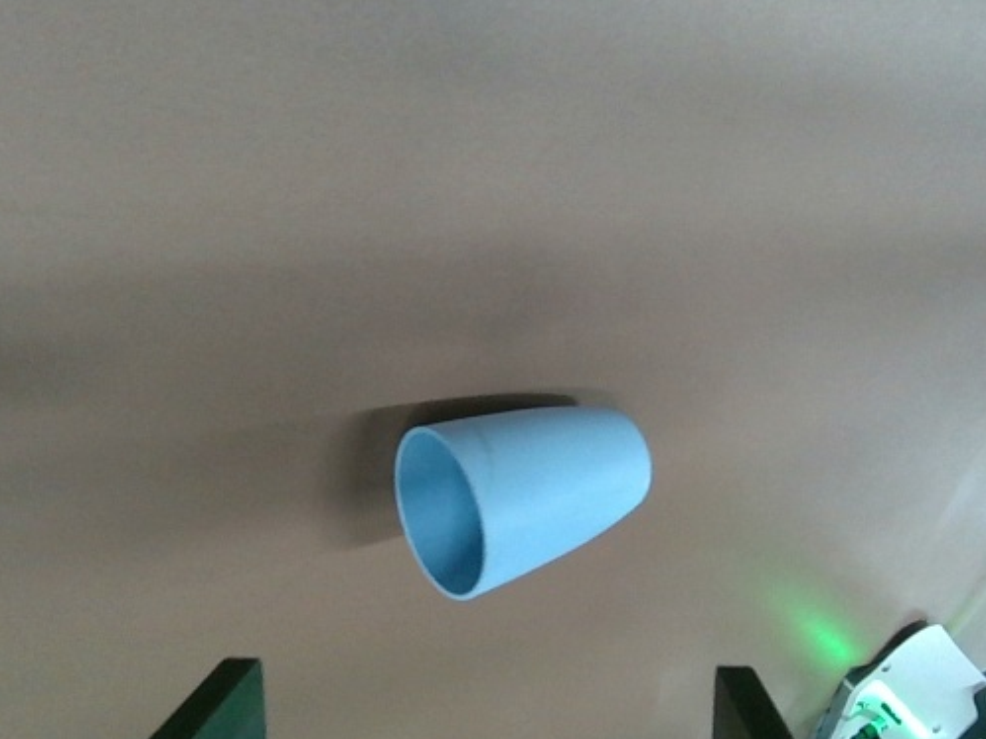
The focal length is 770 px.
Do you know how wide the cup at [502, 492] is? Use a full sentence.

To grasp the cup at [502, 492], the gripper must open about 6.9 cm.

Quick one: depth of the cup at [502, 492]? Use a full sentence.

Relative to the camera, the cup at [502, 492] sits at a depth of 30.9 cm.

